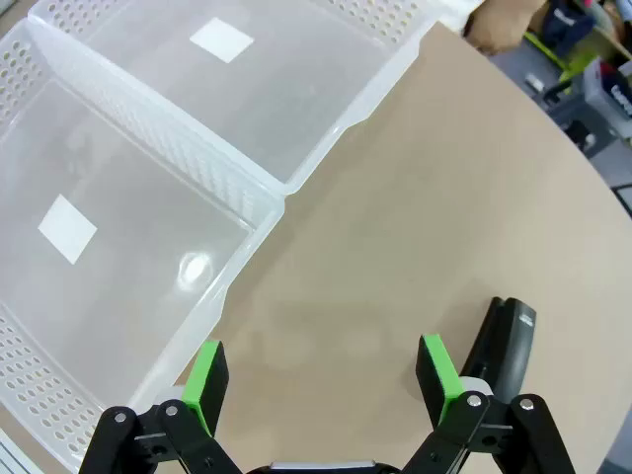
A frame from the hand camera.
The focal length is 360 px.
**Where along the depth axis is the stapler at pixel (504,342), counting from the camera in cm?**
24.1 cm.

**What distance is there between the basket walls at pixel (187,157) and the stapler at pixel (504,342) in cm?**
26.5 cm.

**Guess how far the basket walls at pixel (187,157) is from the lens. Measure in cm.**
22.4 cm.

